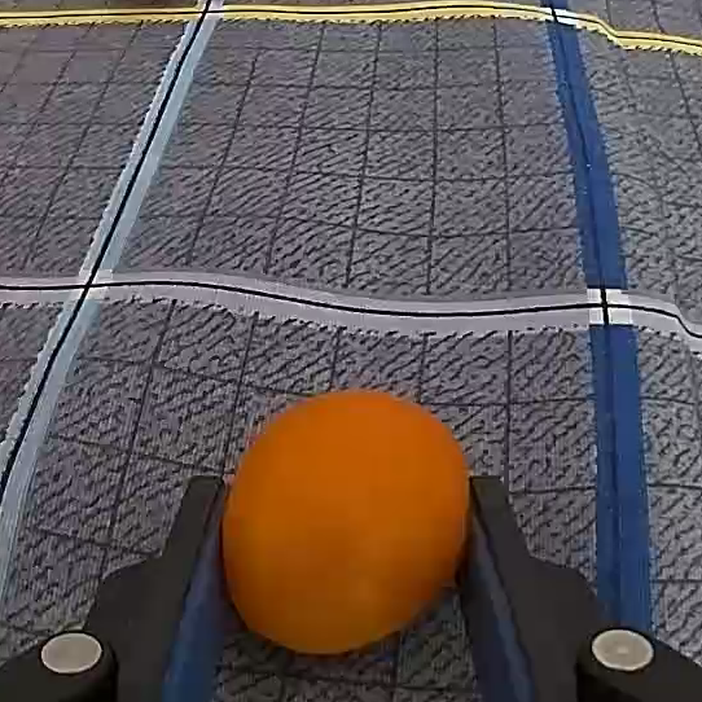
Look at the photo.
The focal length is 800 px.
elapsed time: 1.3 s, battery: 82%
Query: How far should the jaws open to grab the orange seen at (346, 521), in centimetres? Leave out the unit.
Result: 3.3
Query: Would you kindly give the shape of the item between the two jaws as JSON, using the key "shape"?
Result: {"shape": "round"}
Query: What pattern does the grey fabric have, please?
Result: Checks with coloured stripes
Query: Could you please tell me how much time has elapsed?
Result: 1.3 s
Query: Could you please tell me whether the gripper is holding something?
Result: Yes, there is an object held between the gripper's jaws.
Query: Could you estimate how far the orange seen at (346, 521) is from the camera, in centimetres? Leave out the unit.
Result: 9.9
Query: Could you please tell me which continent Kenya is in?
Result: Kenya is in Africa.
